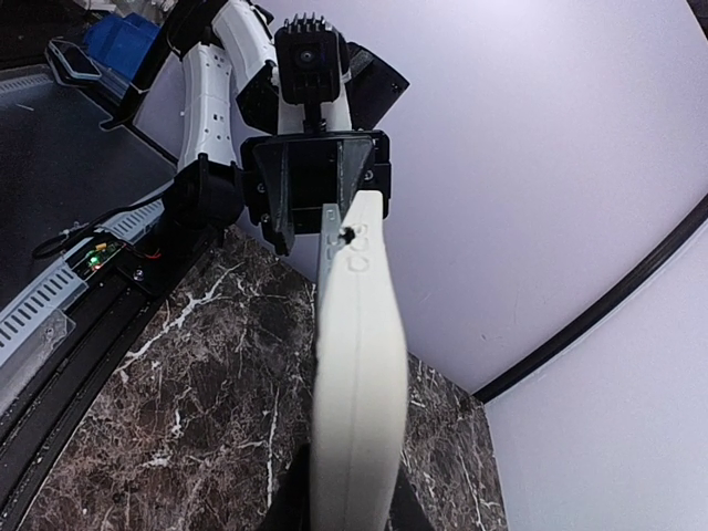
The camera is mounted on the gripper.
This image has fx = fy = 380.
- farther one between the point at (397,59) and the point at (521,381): The point at (521,381)
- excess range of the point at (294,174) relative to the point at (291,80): 4 cm
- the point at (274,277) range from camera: 62 cm
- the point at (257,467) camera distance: 8 cm
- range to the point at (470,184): 64 cm
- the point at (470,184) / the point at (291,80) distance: 51 cm
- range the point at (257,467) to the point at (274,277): 55 cm
